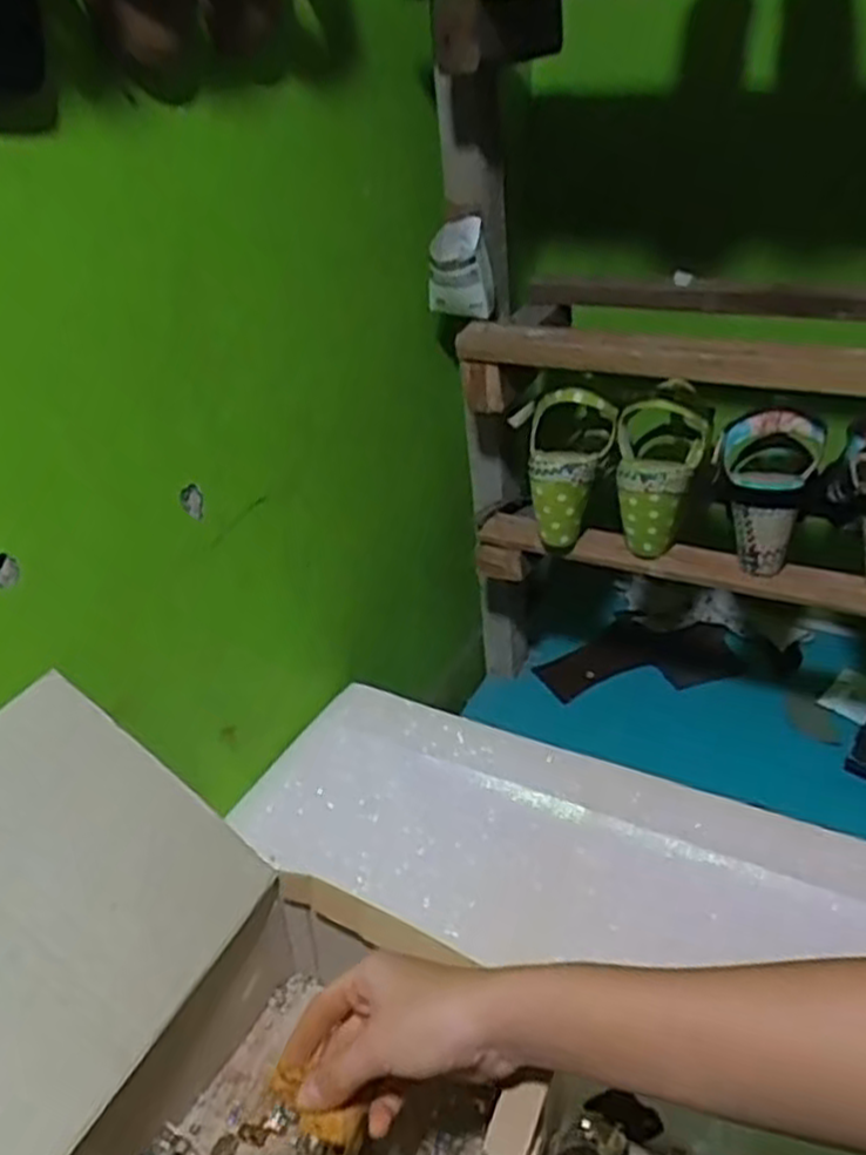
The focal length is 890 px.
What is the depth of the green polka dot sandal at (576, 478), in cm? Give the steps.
Endpoints: (580, 386), (553, 552)
True size ≈ 15.3 cm
Size in pixels = √((580 − 553)² + (552 − 386)²) = 168 px
Distance from the camera = focal length × true size ÷ size in pixels = 890 × 15.3 ÷ 168 = 81.1 cm
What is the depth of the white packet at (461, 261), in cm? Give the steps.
Endpoints: (463, 216), (467, 319)
True size ≈ 9.2 cm
Size in pixels = √((467 − 463)² + (319 − 216)²) = 103 px
Distance from the camera = focal length × true size ÷ size in pixels = 890 × 9.2 ÷ 103 = 79.5 cm
